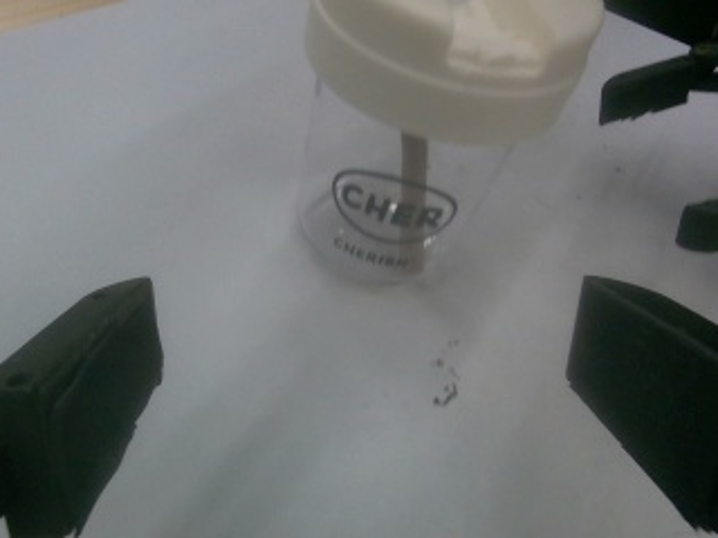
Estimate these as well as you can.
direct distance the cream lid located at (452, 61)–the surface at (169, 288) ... 129 millimetres.
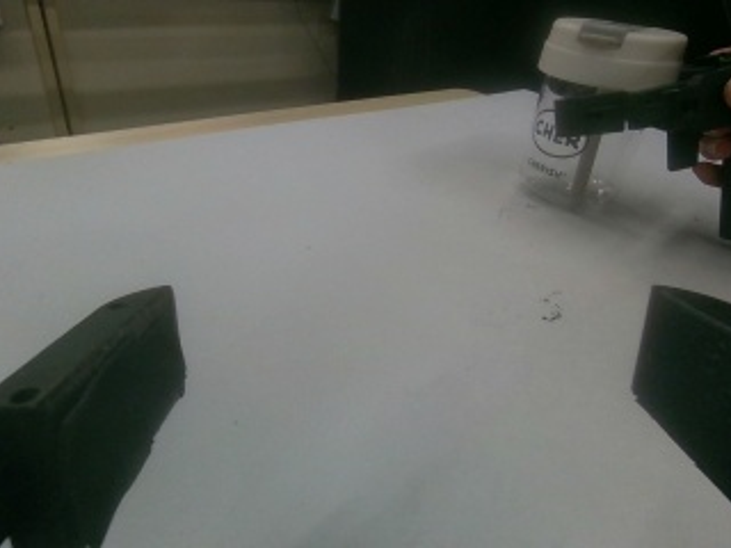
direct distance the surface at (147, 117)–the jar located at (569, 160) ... 1417 millimetres.
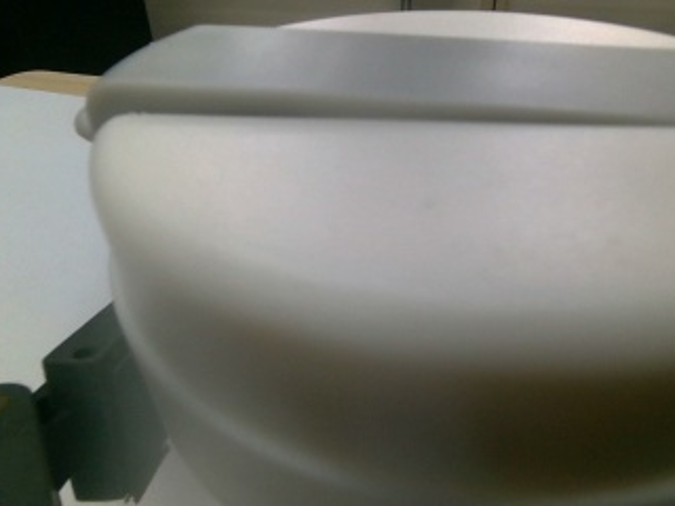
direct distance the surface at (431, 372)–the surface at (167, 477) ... 109 millimetres.
